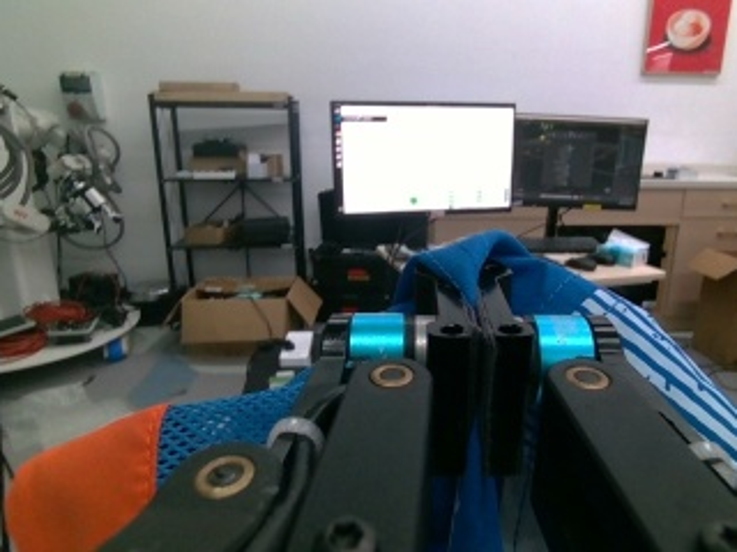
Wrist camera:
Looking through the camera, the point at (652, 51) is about 282.5 centimetres away.
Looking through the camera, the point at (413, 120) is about 158.4 centimetres away.
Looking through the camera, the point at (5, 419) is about 199.7 centimetres away.
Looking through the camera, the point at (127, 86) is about 285.3 centimetres away.
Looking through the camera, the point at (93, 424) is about 195.6 centimetres away.
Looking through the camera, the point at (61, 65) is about 282.1 centimetres away.
